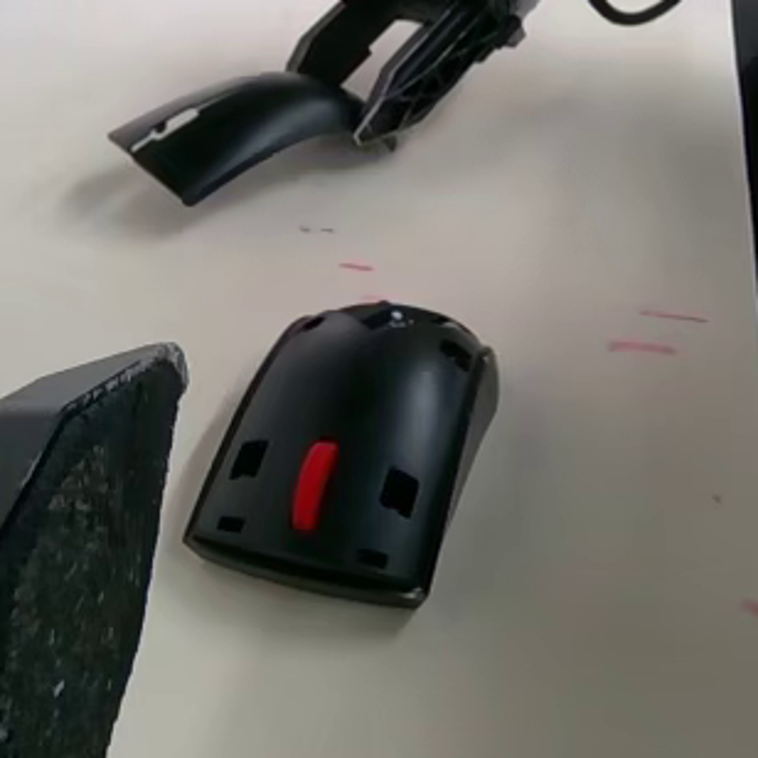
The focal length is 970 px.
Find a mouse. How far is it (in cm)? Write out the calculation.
Location: (355, 434)
Endpoints: (240, 407), (460, 486)
Apparent span = √((460 - 240)² + (486 - 407)²) = 234 px
Real span ≈ 5.8 cm
Distance from the camera = focal length · real span / apparent span = 970 · 5.8 / 234 = 24.0 cm
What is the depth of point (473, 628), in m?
0.22
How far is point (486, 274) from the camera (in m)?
0.34
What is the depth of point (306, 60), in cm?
42.0
